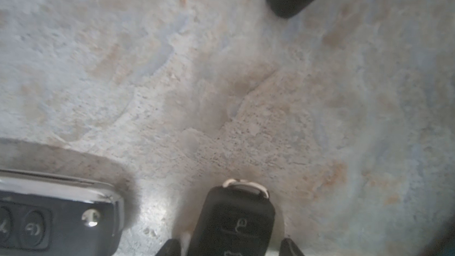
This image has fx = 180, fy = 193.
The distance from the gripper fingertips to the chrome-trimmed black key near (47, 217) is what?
It's 8.1 cm.
